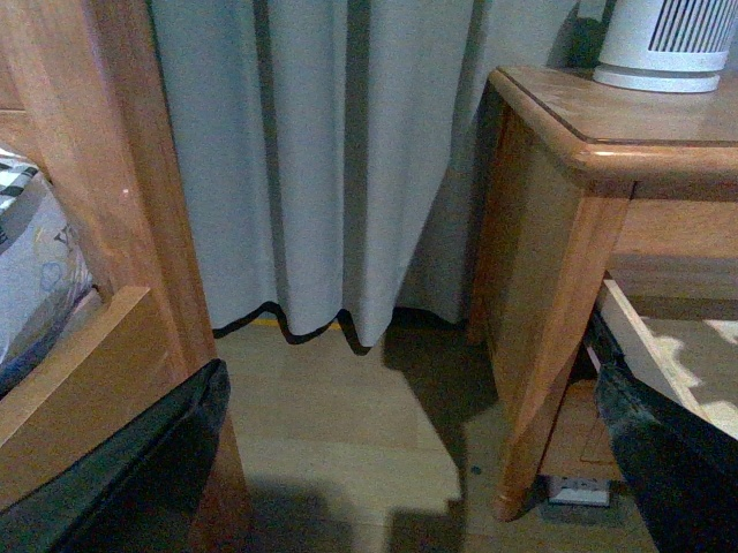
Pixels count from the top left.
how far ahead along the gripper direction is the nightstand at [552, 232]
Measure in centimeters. 30.6
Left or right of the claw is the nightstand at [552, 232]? right
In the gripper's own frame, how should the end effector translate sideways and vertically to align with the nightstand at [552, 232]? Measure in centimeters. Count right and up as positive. (15.9, -9.9)
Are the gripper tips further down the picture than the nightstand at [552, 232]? yes
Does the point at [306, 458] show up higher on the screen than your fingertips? no
